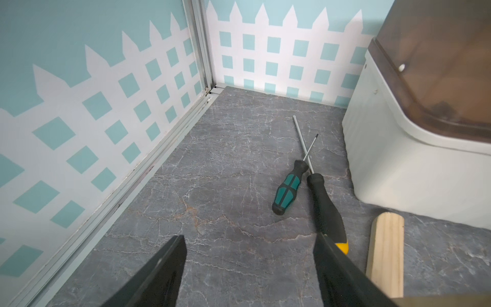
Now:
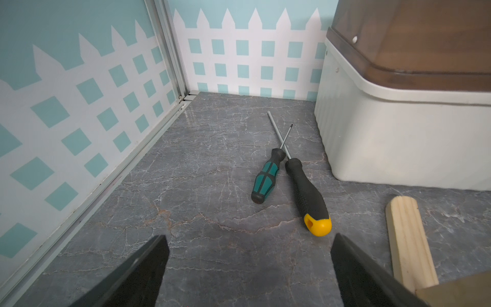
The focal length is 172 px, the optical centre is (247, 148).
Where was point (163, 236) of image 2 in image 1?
on the gripper
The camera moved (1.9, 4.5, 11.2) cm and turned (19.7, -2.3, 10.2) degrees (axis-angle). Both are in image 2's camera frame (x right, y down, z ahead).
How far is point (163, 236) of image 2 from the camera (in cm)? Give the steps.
In image 1: it moves with the camera, so can't triangulate
Estimated depth: about 9.5 cm
